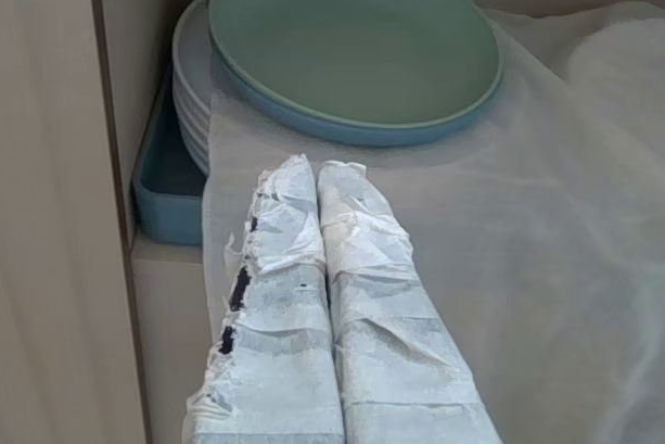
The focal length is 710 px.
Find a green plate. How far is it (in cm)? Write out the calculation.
Location: (348, 33)
Edges: (209, 12), (499, 62)
Span in the image = sqrt((499 - 209)^2 + (62 - 12)^2) = 294 px
Physical span: about 18.7 cm
Depth = focal length * physical span / span in the image = 710 * 18.7 / 294 = 45.2 cm
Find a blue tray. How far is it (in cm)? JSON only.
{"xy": [170, 182], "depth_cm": 39.4}
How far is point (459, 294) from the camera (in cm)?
39.7
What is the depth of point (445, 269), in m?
0.39
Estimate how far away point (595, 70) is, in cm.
48.2
